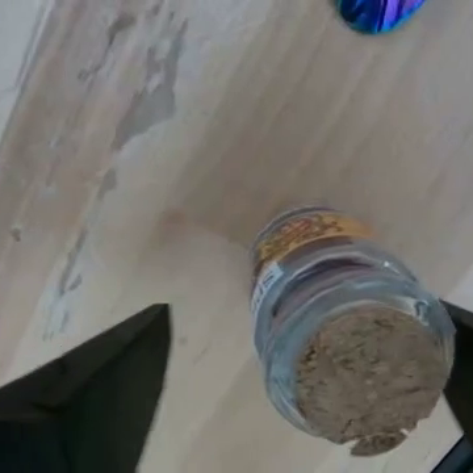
- jaw alignment to the jar: 0.6 cm right; 1.5 cm up.
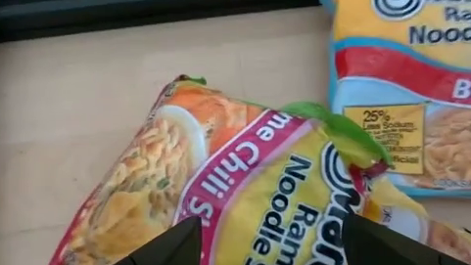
- jaw alignment to the ramen pack seen at column 441, row 55: 8.7 cm right; 5.6 cm up.
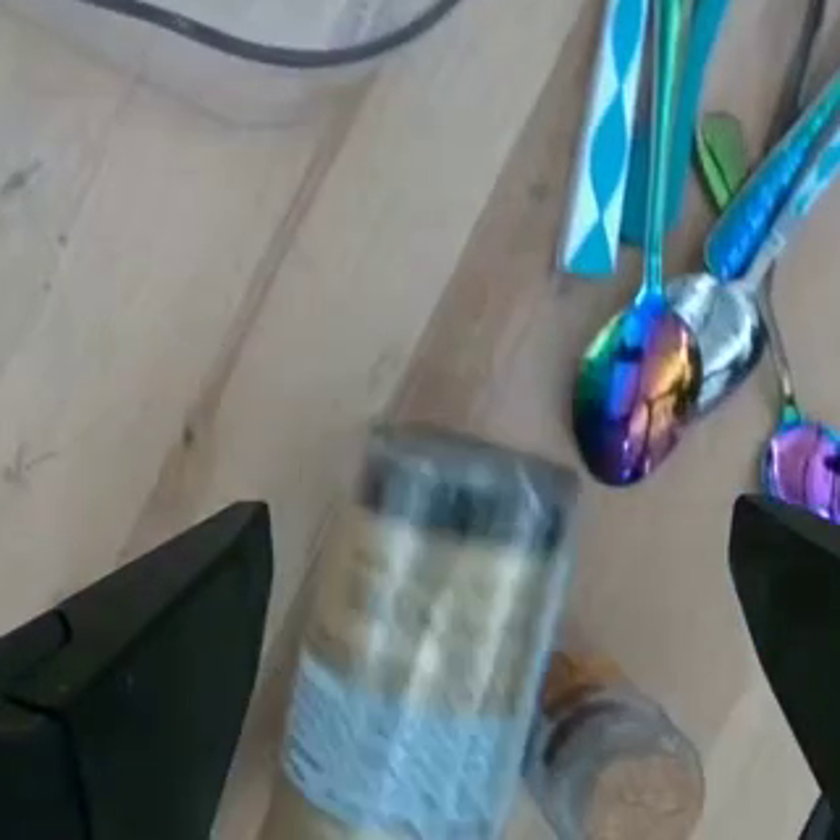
- jaw alignment to the small spice jar seen at column 615, row 783: 3.9 cm right; 11.1 cm down.
